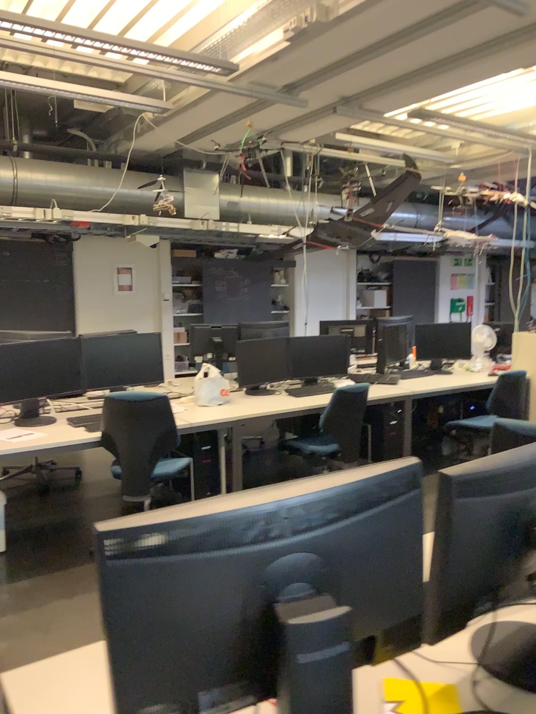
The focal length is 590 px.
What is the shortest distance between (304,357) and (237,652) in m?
4.05

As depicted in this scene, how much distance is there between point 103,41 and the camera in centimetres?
307

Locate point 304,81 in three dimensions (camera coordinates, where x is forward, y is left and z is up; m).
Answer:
(3.71, -0.22, 1.71)

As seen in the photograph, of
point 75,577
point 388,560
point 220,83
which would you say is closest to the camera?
point 388,560

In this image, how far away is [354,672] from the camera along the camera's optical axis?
1234 mm

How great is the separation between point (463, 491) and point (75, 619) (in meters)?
2.24

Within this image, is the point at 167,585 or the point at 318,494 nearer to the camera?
the point at 167,585

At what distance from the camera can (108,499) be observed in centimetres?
415

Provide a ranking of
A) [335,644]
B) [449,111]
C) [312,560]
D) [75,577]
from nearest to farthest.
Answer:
[335,644] < [312,560] < [75,577] < [449,111]

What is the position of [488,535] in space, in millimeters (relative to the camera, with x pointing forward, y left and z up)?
(1176, -434, -358)

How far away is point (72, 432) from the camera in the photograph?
342cm

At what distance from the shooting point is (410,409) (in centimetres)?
475

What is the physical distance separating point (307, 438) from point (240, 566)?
135 inches

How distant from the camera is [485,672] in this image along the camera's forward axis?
1.23m

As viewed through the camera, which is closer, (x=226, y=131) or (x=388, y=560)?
(x=388, y=560)

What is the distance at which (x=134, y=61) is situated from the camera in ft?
10.7

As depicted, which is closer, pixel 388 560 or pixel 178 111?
pixel 388 560

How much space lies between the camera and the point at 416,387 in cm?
478

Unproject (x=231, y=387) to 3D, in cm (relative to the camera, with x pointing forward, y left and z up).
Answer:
(442, 28, -24)

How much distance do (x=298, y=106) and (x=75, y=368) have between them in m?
2.37

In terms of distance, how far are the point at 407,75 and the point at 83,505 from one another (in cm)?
353

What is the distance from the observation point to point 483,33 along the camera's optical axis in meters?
2.97

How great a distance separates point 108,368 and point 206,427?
80 cm
